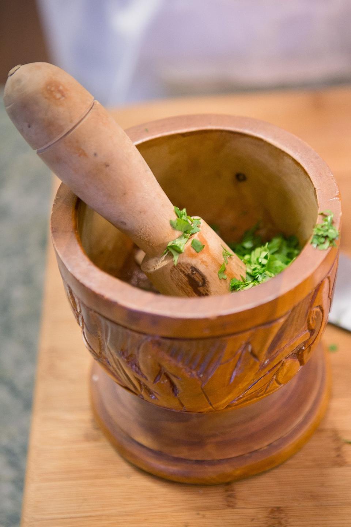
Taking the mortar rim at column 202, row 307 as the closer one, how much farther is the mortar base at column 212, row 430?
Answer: 72mm
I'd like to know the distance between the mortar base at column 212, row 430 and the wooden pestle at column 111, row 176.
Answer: 131mm
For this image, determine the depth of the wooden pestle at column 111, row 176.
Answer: 345mm
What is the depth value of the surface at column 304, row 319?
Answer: 337mm
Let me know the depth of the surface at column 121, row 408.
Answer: 409mm
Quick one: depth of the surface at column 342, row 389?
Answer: 417mm
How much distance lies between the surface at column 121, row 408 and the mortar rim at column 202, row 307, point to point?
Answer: 113mm
